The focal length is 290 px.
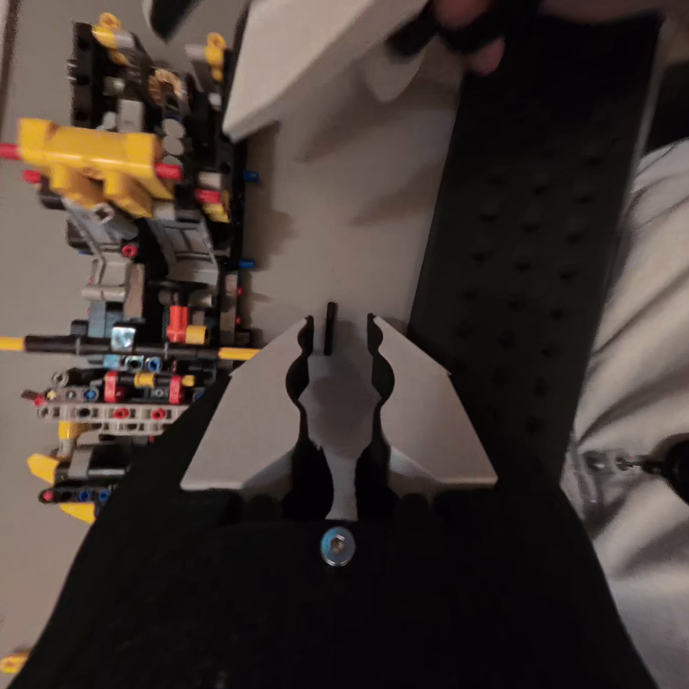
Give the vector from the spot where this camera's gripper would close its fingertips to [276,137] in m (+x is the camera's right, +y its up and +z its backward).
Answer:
(-0.039, 0.105, -0.014)

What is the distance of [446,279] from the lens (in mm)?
161

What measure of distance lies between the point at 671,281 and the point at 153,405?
0.270 metres

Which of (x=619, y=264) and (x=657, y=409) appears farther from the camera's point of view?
(x=619, y=264)

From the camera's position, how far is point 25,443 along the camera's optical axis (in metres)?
0.154

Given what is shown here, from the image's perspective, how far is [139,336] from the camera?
125mm

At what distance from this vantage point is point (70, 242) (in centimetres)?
13.2

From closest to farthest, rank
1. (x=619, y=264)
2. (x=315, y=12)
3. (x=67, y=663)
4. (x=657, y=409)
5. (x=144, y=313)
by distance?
(x=67, y=663), (x=315, y=12), (x=144, y=313), (x=657, y=409), (x=619, y=264)

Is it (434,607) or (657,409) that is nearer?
(434,607)

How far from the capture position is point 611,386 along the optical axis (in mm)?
165

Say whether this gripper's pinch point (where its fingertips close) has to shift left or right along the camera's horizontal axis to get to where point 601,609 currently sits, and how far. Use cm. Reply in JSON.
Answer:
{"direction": "right", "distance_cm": 4.1}

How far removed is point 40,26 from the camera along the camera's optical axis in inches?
6.00

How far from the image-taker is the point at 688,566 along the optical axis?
0.130 m

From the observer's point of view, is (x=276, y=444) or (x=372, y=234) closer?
(x=276, y=444)

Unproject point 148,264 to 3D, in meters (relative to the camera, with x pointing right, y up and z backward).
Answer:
(-0.088, 0.036, -0.130)

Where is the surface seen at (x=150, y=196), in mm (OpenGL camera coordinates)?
(-75, 57, -112)

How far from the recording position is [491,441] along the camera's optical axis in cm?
7.3

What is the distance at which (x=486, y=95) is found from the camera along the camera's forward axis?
0.163m

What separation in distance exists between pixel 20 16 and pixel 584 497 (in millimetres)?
414

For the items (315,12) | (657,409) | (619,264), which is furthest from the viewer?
(619,264)

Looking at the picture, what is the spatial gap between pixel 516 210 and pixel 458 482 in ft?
0.518

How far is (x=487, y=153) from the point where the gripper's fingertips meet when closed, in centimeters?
12.2

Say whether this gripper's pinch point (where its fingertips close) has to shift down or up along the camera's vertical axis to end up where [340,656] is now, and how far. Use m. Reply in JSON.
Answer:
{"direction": "down", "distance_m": 0.056}

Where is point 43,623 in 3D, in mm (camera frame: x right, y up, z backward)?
(-161, -149, -154)

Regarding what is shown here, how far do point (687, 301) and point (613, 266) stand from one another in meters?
0.040
